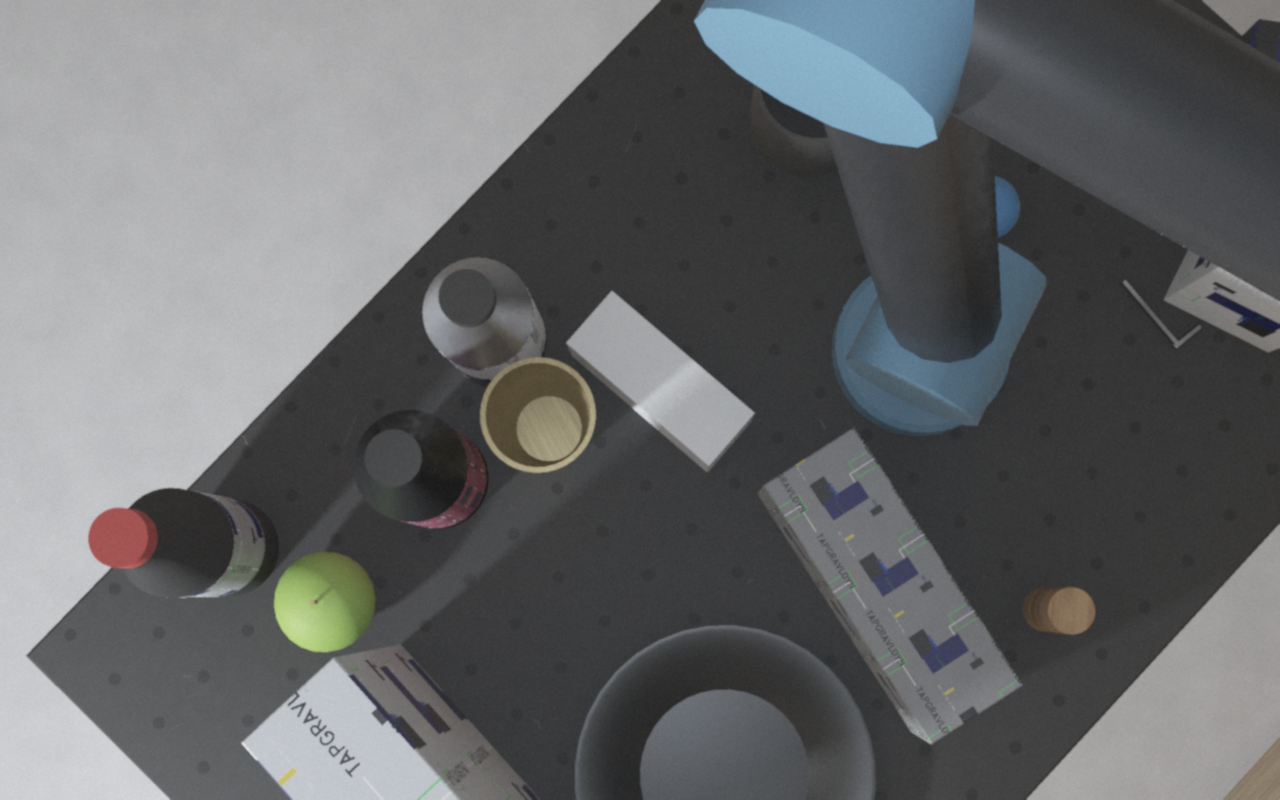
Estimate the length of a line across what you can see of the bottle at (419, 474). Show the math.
True size: about 6.0 cm
Edges: (404, 521), (438, 418)
Apparent size = sqrt((438 - 404)^2 + (521 - 418)^2) = 108 px
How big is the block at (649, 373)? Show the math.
True size: about 11.3 cm
Edges: (587, 319), (731, 443)
Apparent size = sqrt((731 - 587)^2 + (443 - 319)^2) = 190 px
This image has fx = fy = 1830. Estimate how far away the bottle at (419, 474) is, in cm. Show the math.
Distance = focal length * true size / apparent size = 1830 * 6.0 / 108 = 101.7 cm
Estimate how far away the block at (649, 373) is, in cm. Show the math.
Distance = focal length * true size / apparent size = 1830 * 11.3 / 190 = 108.8 cm
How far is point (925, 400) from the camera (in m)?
1.016
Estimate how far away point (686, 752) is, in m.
1.117
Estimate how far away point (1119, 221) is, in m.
1.149
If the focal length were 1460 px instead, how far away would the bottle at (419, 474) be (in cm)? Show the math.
Distance = focal length * true size / apparent size = 1460 * 6.0 / 108 = 81.1 cm
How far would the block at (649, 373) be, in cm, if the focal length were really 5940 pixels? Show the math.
Distance = focal length * true size / apparent size = 5940 * 11.3 / 190 = 353.3 cm
